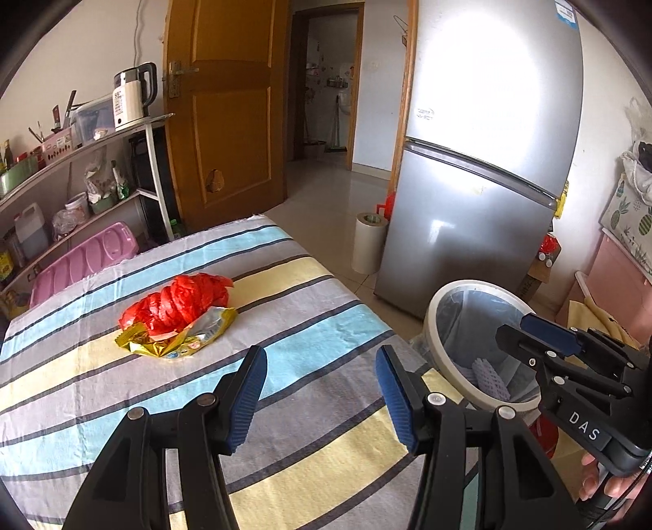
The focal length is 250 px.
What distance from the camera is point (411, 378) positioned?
88 mm

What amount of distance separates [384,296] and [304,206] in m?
0.990

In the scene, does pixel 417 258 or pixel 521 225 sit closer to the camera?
pixel 521 225

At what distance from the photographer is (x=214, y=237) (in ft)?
1.166

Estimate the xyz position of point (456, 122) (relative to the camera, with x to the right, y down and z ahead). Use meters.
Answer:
(0.343, -0.420, 0.478)

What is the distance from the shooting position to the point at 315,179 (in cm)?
213.8

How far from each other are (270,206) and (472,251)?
1292 millimetres

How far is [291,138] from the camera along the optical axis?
2.507 metres

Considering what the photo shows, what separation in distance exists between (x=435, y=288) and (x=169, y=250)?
769 millimetres

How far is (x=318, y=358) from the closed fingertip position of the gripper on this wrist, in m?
0.089

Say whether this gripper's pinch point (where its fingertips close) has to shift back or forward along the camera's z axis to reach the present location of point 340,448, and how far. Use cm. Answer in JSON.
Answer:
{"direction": "forward", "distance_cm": 2.4}

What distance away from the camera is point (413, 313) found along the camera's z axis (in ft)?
2.971

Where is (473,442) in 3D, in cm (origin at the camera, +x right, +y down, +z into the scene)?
(5.0, 5.2, 6.0)

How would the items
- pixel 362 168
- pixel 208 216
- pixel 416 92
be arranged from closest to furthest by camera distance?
pixel 416 92 → pixel 208 216 → pixel 362 168

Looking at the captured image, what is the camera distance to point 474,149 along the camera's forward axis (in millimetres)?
489

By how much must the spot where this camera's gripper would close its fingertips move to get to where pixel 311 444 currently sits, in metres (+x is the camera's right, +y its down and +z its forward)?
(-0.008, 0.081, 0.026)

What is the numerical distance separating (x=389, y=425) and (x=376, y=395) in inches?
1.16

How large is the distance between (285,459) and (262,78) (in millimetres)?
1554

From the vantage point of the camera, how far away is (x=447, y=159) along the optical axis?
54.8 cm

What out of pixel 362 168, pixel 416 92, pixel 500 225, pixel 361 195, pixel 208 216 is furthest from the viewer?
pixel 362 168

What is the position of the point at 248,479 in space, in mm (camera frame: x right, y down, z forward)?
(-52, 136, 131)

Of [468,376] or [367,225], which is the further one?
[367,225]

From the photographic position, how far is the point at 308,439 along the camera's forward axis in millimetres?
159

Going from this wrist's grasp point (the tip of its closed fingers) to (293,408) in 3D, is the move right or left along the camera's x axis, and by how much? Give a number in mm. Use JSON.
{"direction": "left", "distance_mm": 23}

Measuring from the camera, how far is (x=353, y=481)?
13.4 centimetres

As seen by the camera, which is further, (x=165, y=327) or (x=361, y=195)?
(x=361, y=195)

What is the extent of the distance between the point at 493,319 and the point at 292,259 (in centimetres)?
36.9
